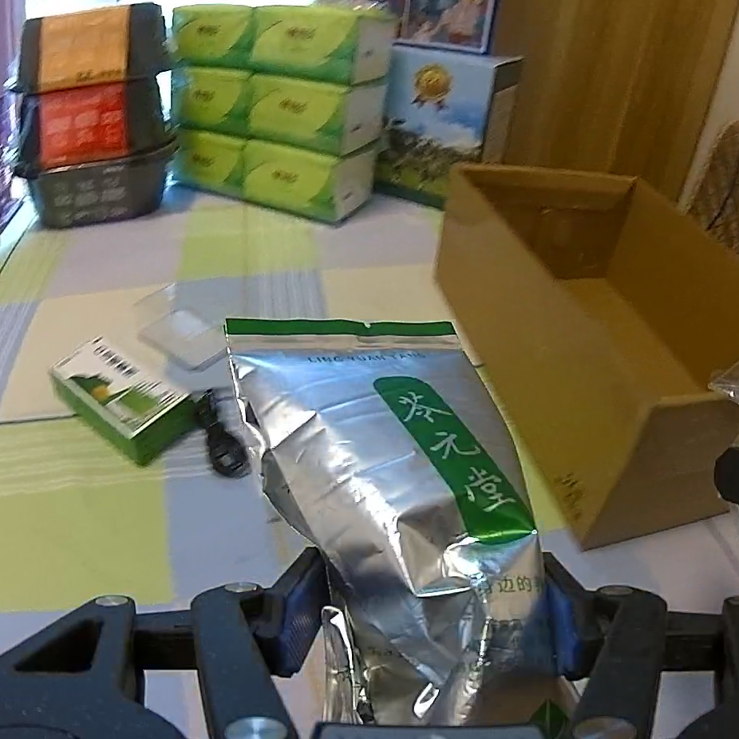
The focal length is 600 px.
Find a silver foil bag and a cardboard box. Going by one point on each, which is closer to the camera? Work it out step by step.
Silver foil bag: pixel (387, 448), depth: about 13.9 cm
Cardboard box: pixel (449, 103), depth: about 62.8 cm
Compare the depths: 13.9 < 62.8
Closer to the camera: silver foil bag
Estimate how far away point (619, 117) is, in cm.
87.7
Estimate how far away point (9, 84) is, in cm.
46.4
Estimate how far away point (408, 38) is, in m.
0.613
